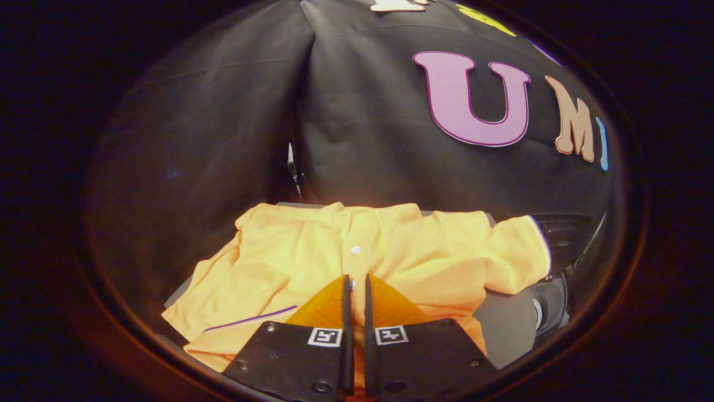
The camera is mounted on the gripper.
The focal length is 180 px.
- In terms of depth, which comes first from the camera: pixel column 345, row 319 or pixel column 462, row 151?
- Pixel column 345, row 319
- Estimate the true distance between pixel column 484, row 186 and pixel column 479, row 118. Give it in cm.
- 20.2 centimetres
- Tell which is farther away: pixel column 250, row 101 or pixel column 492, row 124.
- Pixel column 492, row 124
